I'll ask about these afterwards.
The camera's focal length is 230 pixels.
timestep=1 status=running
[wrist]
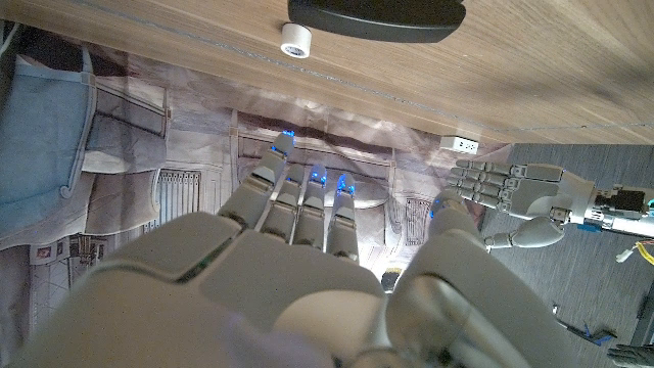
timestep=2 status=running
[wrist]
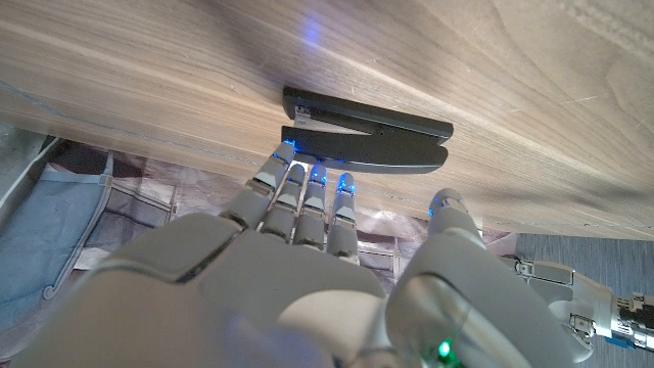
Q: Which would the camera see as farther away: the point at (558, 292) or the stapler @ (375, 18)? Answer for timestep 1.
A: the point at (558, 292)
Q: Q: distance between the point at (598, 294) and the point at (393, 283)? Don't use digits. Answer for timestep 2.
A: five hundred sixty-six millimetres
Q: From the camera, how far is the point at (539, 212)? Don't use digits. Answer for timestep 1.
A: three hundred ninety-six millimetres
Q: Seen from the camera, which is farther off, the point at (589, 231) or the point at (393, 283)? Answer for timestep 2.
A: the point at (393, 283)
